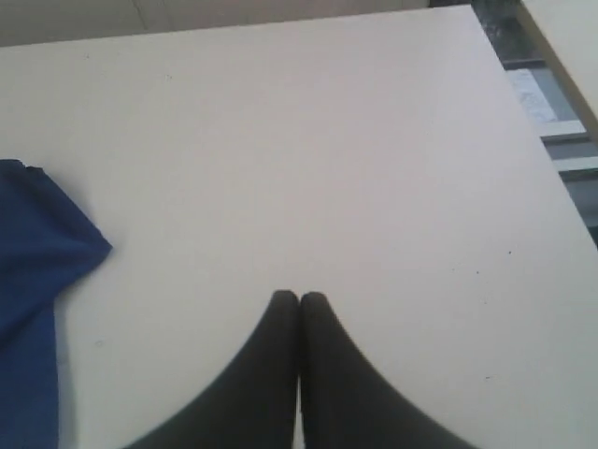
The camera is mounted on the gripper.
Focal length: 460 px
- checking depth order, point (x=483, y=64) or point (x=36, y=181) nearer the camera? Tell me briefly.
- That's point (x=36, y=181).
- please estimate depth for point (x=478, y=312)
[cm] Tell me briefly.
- 37.8 cm from the camera.
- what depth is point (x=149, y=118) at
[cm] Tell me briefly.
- About 54.0 cm from the camera.
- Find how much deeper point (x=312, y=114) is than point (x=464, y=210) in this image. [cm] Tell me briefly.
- About 9.1 cm.
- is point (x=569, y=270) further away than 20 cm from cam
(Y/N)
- Y
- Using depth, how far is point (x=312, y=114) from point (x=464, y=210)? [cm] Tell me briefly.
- The distance is about 20.0 cm.
